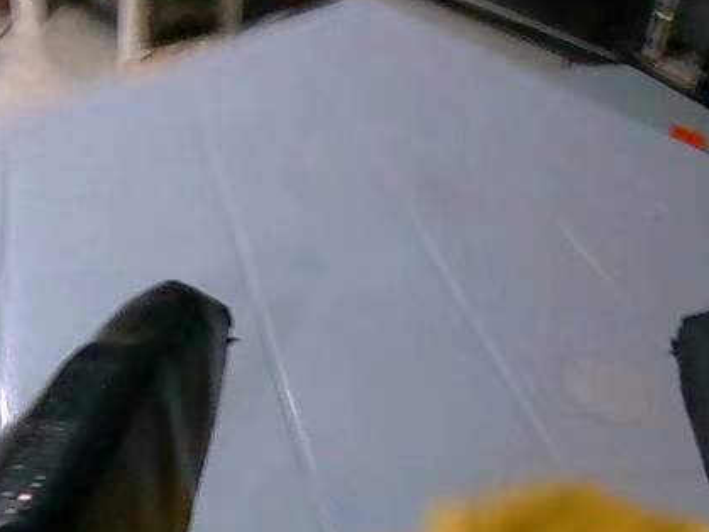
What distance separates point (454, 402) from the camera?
0.307 meters
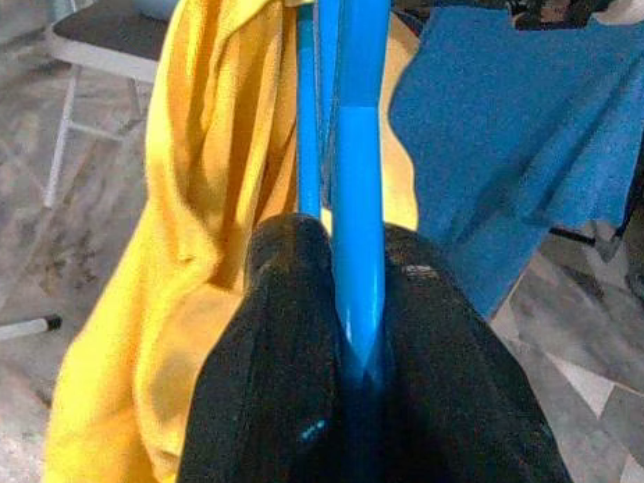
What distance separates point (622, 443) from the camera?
1.020 meters
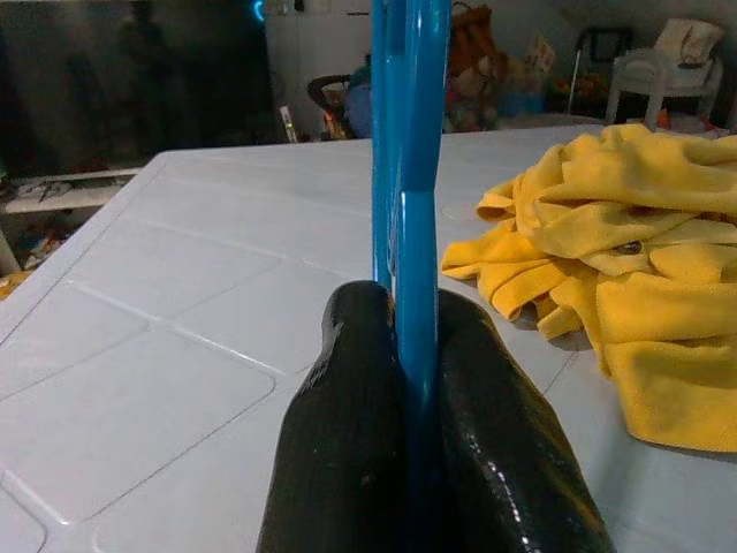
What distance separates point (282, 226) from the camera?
0.441 meters
